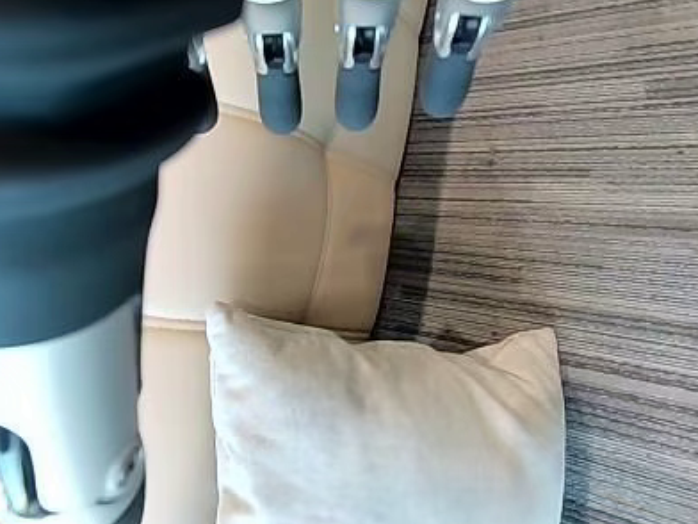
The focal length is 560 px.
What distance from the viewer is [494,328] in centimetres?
73.0

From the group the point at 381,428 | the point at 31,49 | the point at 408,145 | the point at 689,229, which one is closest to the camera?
the point at 31,49

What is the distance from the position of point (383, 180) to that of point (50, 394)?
2.118 feet

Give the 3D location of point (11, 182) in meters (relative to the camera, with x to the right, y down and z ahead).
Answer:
(-0.033, -0.008, 0.050)

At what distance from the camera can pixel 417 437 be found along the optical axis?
0.533 metres

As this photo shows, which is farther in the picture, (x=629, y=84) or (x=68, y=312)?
(x=629, y=84)

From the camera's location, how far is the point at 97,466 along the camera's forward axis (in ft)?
0.287

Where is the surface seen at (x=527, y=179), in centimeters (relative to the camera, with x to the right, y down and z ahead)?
(21.7, -10.4, 74.6)

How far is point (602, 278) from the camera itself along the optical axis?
0.679m

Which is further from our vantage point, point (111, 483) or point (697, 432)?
point (697, 432)

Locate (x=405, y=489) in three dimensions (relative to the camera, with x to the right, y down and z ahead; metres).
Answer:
(0.046, 0.198, 0.519)

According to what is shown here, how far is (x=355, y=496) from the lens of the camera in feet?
1.609

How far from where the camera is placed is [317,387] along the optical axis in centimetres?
48.5

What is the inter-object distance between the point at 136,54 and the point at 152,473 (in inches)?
20.44

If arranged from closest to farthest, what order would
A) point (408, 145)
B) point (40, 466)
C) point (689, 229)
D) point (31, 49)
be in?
point (31, 49) < point (40, 466) < point (689, 229) < point (408, 145)

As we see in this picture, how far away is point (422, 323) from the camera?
785 mm

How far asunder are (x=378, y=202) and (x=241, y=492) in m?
0.376

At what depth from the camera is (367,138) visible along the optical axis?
0.663 m

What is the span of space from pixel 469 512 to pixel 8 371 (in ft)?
1.863

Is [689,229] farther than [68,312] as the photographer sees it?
Yes

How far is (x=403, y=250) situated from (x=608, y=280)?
0.254 metres

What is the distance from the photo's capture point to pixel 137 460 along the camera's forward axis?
0.319ft

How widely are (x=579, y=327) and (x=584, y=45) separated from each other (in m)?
0.342
